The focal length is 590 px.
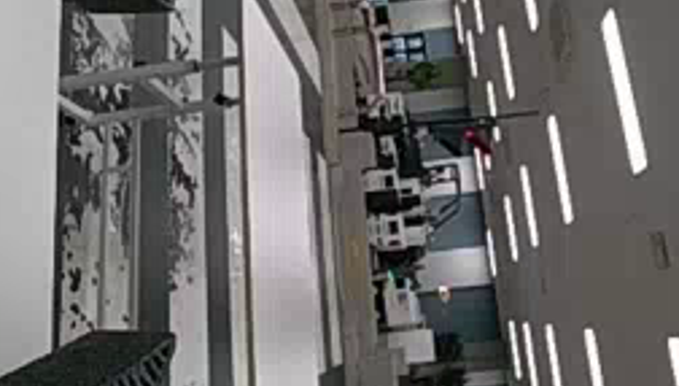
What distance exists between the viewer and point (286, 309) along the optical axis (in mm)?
1493

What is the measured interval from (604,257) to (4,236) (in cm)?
536.8

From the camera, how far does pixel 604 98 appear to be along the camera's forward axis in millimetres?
4674

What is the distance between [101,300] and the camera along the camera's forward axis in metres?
1.829

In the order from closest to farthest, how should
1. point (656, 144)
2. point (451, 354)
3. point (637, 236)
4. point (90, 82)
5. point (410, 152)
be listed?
point (90, 82) < point (656, 144) < point (637, 236) < point (410, 152) < point (451, 354)

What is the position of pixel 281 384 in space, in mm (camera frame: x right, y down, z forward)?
(-128, 435, 1366)

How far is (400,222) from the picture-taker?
8.852 metres

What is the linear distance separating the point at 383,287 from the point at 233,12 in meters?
5.763

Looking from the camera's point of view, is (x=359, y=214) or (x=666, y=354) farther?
(x=359, y=214)

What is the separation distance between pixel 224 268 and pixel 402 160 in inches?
229.78

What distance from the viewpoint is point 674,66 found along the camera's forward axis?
337.6 centimetres

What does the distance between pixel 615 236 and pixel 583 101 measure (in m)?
1.318

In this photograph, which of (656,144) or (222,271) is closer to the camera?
(222,271)

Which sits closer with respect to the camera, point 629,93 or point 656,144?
point 656,144

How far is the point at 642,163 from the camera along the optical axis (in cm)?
398.9

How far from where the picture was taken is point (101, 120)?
1917mm

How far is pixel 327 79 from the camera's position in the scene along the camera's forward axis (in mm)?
6745

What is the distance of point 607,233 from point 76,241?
14.601 ft

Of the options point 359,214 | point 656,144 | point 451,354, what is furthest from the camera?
point 451,354

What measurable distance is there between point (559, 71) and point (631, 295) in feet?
8.239

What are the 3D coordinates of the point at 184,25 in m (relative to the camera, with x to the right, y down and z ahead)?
(-0.764, -0.834, 2.946)

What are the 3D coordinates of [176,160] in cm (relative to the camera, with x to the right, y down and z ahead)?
(-73.4, -14.9, 272.6)

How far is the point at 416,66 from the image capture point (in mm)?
9486
